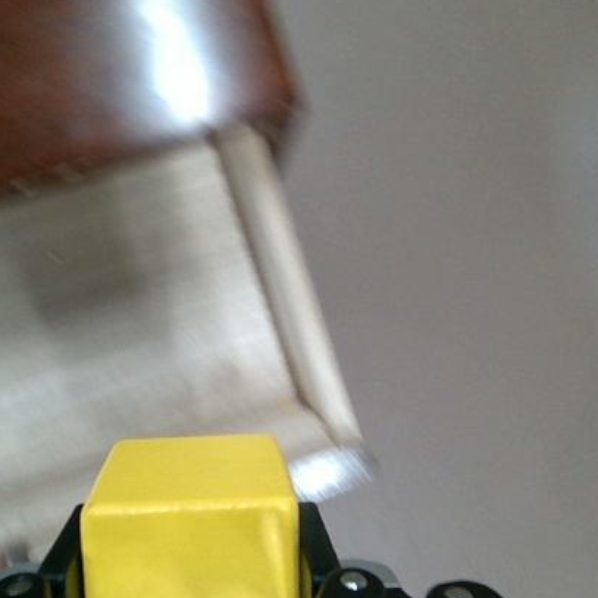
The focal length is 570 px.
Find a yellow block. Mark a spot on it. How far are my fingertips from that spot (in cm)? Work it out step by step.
Where the fingertips would meet: at (196, 529), depth ~ 16.4 cm
Yellow block: at (190, 519), depth ~ 12.8 cm
Forward = object depth - fingertip depth = 12.8 - 16.4 = -3.6 cm
Right of the fingertips ~ 0.1 cm
Down from the fingertips ~ -1.5 cm
Total distance = sqrt(forward**2 + right**2 + down**2) = sqrt((-3.6)**2 + 0.1**2 + (-1.5)**2) = 3.9 cm
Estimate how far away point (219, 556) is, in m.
0.129
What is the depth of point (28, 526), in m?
0.248
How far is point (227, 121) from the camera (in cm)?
20.4
